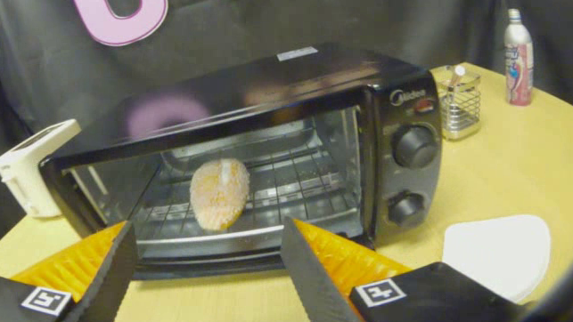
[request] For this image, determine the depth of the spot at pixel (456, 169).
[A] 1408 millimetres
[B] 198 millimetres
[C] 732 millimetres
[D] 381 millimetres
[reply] [D]
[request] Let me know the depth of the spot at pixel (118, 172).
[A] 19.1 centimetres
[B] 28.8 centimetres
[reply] [B]
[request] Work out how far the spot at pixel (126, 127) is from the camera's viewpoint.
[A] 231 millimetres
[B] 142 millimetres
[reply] [A]
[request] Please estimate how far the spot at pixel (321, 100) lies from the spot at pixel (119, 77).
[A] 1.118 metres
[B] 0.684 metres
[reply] [B]
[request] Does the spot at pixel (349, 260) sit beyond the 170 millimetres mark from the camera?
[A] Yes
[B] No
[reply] [B]
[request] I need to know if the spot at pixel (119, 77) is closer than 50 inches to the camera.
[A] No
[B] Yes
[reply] [B]
